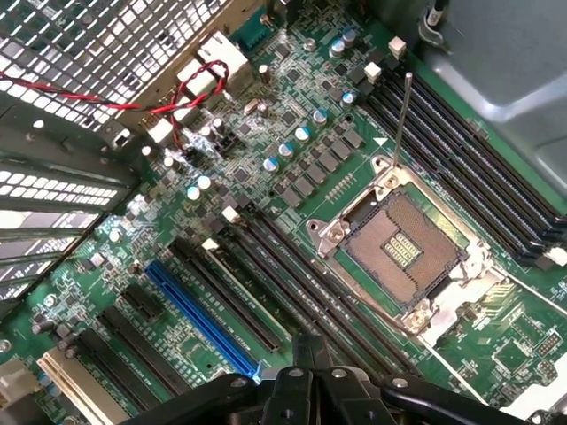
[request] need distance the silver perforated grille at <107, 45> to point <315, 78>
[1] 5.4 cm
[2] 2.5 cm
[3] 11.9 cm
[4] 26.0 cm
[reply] 3
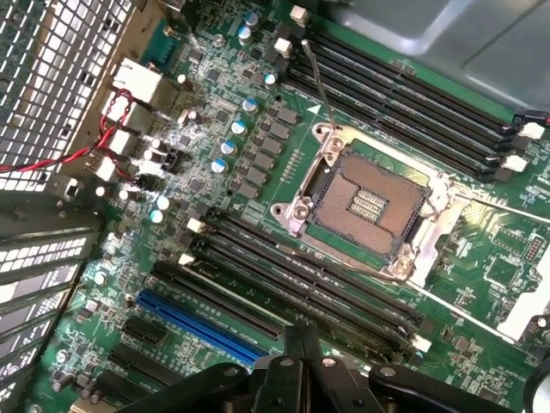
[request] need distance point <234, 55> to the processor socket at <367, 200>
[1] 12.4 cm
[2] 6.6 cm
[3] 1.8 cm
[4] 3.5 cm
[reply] 1
